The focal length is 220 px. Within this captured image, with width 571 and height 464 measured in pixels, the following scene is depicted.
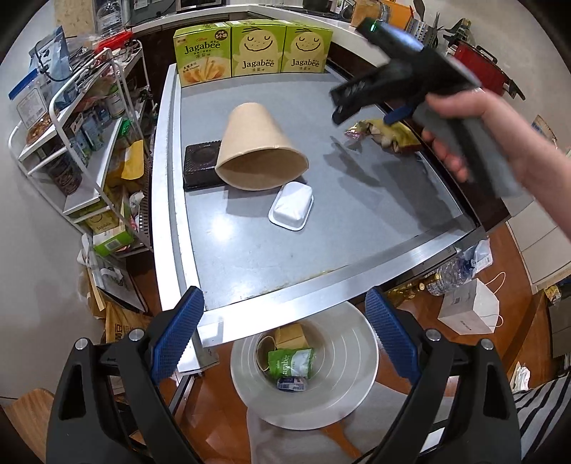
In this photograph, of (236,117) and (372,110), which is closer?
(236,117)

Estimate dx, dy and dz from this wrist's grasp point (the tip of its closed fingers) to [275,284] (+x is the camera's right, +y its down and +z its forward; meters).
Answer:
(-0.006, 0.007, 0.046)

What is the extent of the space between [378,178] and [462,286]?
39.69 inches

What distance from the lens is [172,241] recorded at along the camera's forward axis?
167 millimetres

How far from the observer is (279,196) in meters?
0.202

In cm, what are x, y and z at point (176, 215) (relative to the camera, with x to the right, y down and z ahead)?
(-10.4, -1.7, 19.4)

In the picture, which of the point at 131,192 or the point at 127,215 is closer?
the point at 127,215

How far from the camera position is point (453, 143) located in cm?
13.5

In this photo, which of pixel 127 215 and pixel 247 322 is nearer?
pixel 247 322

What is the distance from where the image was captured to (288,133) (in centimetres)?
26.7

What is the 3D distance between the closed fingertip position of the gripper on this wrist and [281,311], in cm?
3.9

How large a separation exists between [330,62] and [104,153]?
2.431 feet

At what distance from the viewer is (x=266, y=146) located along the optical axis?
0.171 metres

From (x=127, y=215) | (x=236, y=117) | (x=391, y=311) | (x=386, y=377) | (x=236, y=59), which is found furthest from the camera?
(x=386, y=377)

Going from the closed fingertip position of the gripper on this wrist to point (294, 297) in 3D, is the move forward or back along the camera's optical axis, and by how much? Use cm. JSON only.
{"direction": "forward", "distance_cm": 3.6}

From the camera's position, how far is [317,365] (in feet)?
1.631

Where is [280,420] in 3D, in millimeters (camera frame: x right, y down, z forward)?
(-5, 334, 285)

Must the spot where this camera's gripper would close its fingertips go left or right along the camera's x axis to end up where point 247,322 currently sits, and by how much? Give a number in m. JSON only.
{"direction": "left", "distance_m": 0.027}

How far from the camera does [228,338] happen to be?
0.481 ft

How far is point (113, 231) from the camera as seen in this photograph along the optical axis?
1.867ft

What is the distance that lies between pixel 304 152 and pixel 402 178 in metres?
0.132

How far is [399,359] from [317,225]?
151 mm

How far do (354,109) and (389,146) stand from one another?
0.387 feet

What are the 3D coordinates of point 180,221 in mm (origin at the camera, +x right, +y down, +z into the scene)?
(-97, -11, 192)

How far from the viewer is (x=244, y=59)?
0.315 m

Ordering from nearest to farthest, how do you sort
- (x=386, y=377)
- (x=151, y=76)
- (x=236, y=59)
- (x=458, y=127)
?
(x=458, y=127)
(x=236, y=59)
(x=386, y=377)
(x=151, y=76)

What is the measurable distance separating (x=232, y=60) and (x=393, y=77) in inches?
12.78
